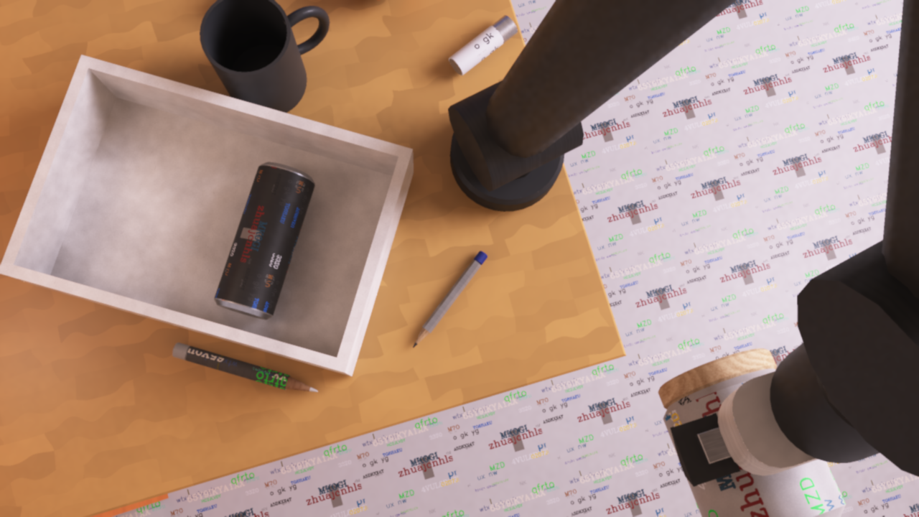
Q1. Please tell me the depth of the battery near [483, 45] as seen from the camera. I need it in centimetres. Digits only.
A1. 84.6

Q2. What's the depth to the marker near [238, 368] in centimetres? Digits only.
A2. 79.1

Q3. In this picture, how far from the camera is the pencil near [451, 296] in centimetres? Digits only.
A3. 81.5

Q4. Could you tell me how far apart pixel [198, 319] and the mug near [258, 45] really are in centimetres? Digits only.
A4. 28.2

